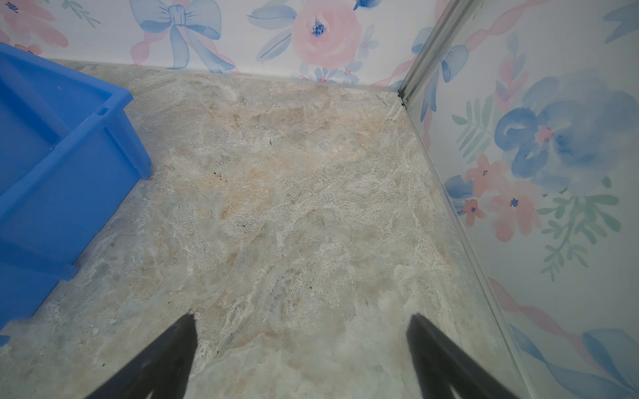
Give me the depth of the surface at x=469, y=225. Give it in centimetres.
43.8 cm

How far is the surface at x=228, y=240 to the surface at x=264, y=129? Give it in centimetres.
19.8 cm

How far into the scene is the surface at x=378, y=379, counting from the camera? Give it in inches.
10.3 in

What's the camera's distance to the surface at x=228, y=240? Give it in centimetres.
30.4 cm

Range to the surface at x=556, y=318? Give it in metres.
0.315 m

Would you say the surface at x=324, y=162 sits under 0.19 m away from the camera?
No

